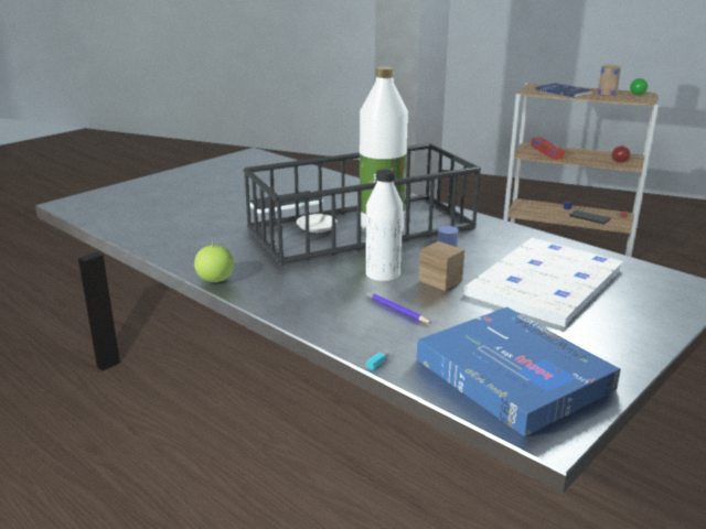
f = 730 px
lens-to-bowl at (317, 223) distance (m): 1.45
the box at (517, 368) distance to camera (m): 0.93
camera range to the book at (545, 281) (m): 1.19
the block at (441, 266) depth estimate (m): 1.18
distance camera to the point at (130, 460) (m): 2.07
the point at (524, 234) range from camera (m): 1.41
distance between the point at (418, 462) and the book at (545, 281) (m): 1.04
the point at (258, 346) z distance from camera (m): 2.63
